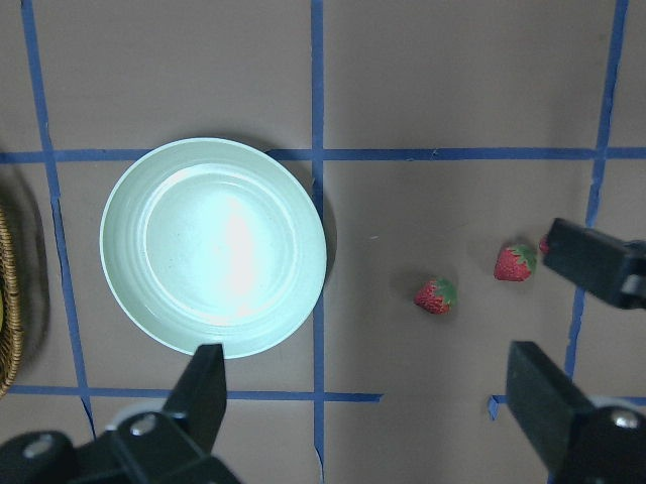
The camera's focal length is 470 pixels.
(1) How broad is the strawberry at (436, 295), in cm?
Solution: 3.0cm, roughly.
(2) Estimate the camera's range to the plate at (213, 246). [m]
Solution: 0.423m or so.
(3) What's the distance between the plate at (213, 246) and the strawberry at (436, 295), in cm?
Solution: They're about 20.2cm apart.
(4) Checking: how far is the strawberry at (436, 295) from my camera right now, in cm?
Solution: Looks like 40.9cm.
